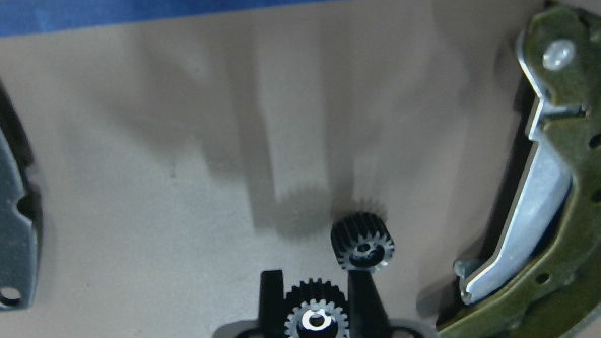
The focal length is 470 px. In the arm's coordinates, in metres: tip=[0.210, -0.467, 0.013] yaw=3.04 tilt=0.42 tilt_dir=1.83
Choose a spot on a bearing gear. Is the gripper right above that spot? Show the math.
Bearing gear: at (314, 324)
Where the gripper would land: (315, 299)
Offset right in the image ≈ -0.002 m
Offset up in the image ≈ -0.004 m
Image right, in the arm's axes = (cos(yaw), sin(yaw)) = (cos(3.04), sin(3.04)) = (-0.995, 0.101)
Image up, in the arm's axes = (-sin(yaw), cos(yaw)) = (-0.101, -0.995)
Move = offset right × image right + offset up × image up = -0.002 × (-0.995, 0.101) + (-0.004) × (-0.101, -0.995) = (0.002, 0.004) m
Goal = tip + move = (0.210, -0.467) + (0.002, 0.004) = (0.212, -0.463) m
Length of the move = √(0.002² + 0.004²) = 0.004 m
Lined up (within 0.02 m)? 0.004 < 0.02, so yes
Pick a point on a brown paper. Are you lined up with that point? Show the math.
Brown paper: at (205, 87)
Where the gripper would land: (315, 299)
Offset right in the image ≈ -0.030 m
Offset up in the image ≈ 0.073 m
Image right, in the arm's axes = (cos(yaw), sin(yaw)) = (cos(3.04), sin(3.04)) = (-0.995, 0.101)
Image up, in the arm's axes = (-sin(yaw), cos(yaw)) = (-0.101, -0.995)
Move = offset right × image right + offset up × image up = -0.030 × (-0.995, 0.101) + 0.073 × (-0.101, -0.995) = (0.022, -0.076) m
Goal = tip + move = (0.210, -0.467) + (0.022, -0.076) = (0.232, -0.543) m
Length of the move = √(0.022² + (-0.076)²) = 0.079 m
Lined up (within 0.02 m)? 0.079 ≥ 0.02, so no
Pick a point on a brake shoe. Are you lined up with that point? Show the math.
Brake shoe: at (550, 190)
Where the gripper would land: (315, 299)
Offset right in the image ≈ 0.086 m
Offset up in the image ≈ 0.028 m
Image right, in the arm's axes = (cos(yaw), sin(yaw)) = (cos(3.04), sin(3.04)) = (-0.995, 0.101)
Image up, in the arm's axes = (-sin(yaw), cos(yaw)) = (-0.101, -0.995)
Move = offset right × image right + offset up × image up = 0.086 × (-0.995, 0.101) + 0.028 × (-0.101, -0.995) = (-0.088, -0.019) m
Goal = tip + move = (0.210, -0.467) + (-0.088, -0.019) = (0.122, -0.486) m
Length of the move = √((-0.088)² + (-0.019)²) = 0.090 m
Lined up (within 0.02 m)? 0.090 ≥ 0.02, so no
